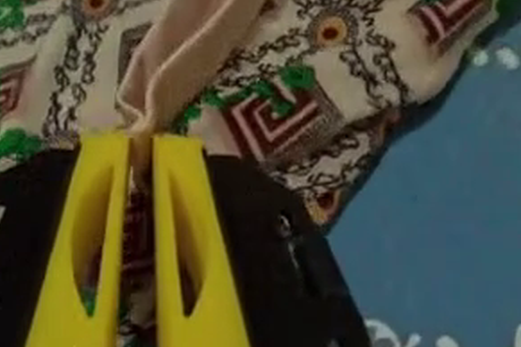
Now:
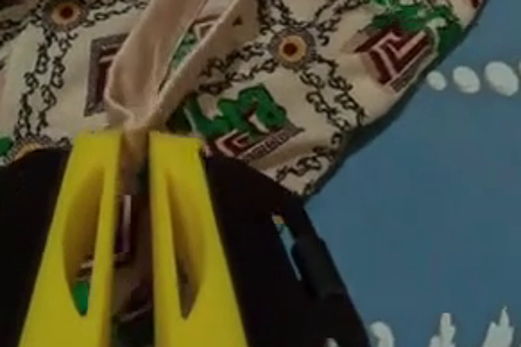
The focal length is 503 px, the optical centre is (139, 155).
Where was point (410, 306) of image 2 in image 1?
[479, 316]
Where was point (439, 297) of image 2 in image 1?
[511, 306]
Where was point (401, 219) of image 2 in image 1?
[470, 216]
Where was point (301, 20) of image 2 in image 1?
out of view
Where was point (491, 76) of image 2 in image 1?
out of view
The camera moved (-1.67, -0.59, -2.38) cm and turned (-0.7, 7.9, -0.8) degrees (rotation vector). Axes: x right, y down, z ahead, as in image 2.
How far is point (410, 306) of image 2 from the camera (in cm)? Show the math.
Same point in image 1: (479, 316)
Lens distortion: too large to triangulate
Estimated depth ≈ 21.7 cm
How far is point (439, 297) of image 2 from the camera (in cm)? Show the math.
Same point in image 1: (511, 306)
Lens distortion: too large to triangulate
Estimated depth ≈ 21.5 cm
